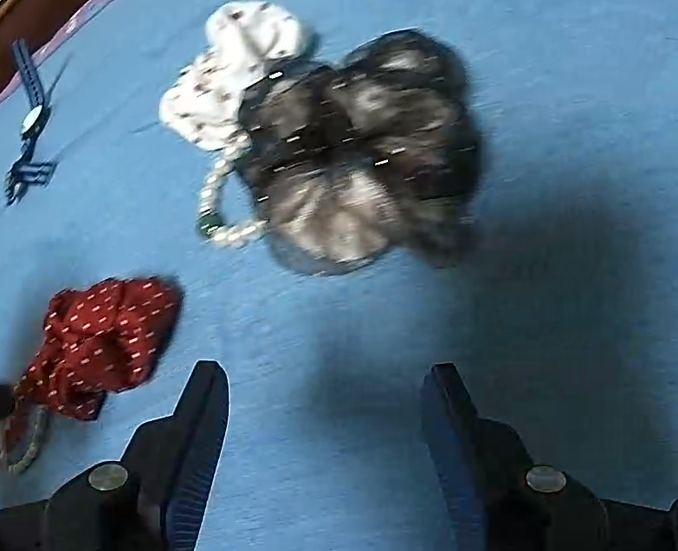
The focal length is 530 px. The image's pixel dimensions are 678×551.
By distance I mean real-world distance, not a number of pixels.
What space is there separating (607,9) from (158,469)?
0.774 ft

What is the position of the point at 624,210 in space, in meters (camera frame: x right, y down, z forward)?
(0.095, -0.020, 0.158)

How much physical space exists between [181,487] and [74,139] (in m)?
0.408

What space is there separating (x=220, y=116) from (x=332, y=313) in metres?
0.118

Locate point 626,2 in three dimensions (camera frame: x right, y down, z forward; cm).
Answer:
(12.8, -11.7, 18.6)

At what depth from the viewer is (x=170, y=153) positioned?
0.310 metres

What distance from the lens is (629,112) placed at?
0.169 meters

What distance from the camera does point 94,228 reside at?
32.2 cm

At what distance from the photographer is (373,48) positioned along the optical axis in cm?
17.5

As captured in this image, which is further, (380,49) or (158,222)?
(158,222)

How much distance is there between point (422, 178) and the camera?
17.1cm

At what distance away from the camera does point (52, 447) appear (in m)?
0.256

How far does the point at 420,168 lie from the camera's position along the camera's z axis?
169 mm

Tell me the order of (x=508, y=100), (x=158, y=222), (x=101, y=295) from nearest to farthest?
(x=508, y=100) → (x=101, y=295) → (x=158, y=222)

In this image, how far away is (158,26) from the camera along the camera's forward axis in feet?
1.378

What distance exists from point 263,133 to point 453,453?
14.4cm

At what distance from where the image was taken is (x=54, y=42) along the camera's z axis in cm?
58.7

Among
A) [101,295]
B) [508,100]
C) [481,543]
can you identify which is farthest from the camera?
[101,295]

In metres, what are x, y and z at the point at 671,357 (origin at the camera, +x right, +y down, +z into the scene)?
(0.097, 0.026, 0.133)

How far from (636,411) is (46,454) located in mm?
286

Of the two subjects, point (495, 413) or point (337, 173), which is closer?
point (495, 413)

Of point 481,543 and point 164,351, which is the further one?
point 164,351

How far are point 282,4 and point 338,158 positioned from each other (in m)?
0.199
